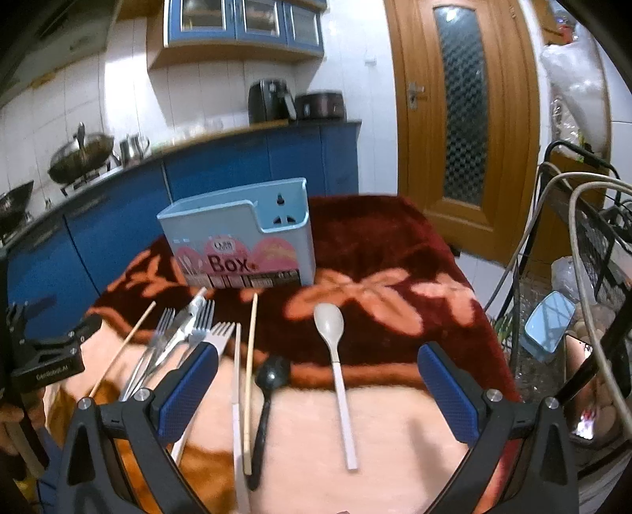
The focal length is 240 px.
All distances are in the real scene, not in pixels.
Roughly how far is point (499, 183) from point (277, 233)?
138.6 centimetres

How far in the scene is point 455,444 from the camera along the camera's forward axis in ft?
0.384

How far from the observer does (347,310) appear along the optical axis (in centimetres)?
24.2

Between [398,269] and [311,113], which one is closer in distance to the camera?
[398,269]

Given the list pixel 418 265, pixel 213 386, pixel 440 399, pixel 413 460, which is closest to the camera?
pixel 440 399

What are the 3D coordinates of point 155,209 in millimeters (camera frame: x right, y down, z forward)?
(-540, -218, 661)

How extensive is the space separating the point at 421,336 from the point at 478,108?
1.400 m

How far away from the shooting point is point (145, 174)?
0.587 meters

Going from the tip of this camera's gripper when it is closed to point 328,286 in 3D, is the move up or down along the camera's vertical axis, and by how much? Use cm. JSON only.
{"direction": "up", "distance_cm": 2.3}

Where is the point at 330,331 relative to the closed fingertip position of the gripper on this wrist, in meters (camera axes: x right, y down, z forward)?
(0.011, 0.015, 0.084)

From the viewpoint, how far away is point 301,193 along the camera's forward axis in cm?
27.6

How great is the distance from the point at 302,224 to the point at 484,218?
1395mm

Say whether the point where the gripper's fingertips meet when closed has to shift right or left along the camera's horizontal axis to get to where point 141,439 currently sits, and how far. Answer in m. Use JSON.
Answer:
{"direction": "left", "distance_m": 0.049}

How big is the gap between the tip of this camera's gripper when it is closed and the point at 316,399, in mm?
68

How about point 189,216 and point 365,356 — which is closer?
point 365,356

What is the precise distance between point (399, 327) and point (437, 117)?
4.584ft

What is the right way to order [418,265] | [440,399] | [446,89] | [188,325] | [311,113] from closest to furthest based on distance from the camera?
[440,399] < [188,325] < [418,265] < [446,89] < [311,113]

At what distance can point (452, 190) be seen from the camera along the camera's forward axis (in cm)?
123.0

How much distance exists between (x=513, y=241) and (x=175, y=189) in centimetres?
171.0

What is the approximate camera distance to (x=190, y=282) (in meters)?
0.309

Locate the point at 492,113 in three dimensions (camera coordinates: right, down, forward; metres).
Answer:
(0.943, -0.864, 0.816)

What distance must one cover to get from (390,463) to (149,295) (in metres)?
0.355

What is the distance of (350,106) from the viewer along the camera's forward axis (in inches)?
51.98

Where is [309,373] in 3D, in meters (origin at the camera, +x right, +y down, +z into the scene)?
(-0.006, 0.080, 0.185)

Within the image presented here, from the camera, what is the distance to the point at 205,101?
1.015 m

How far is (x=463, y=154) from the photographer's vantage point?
107.3cm

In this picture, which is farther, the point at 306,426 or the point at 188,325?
the point at 188,325
